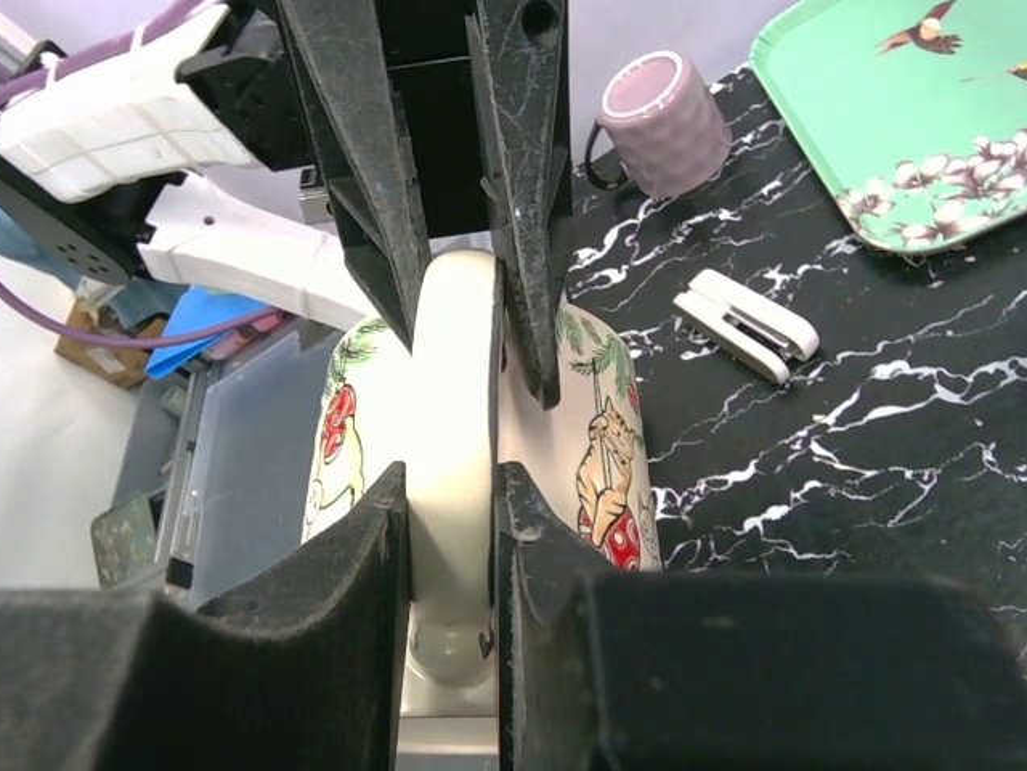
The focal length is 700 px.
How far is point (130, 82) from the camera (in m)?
0.321
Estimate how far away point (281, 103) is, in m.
0.284
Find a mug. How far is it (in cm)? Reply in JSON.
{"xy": [661, 121], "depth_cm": 54.4}
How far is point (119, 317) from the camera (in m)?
1.526
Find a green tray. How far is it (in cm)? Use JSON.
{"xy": [955, 137], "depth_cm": 46.2}
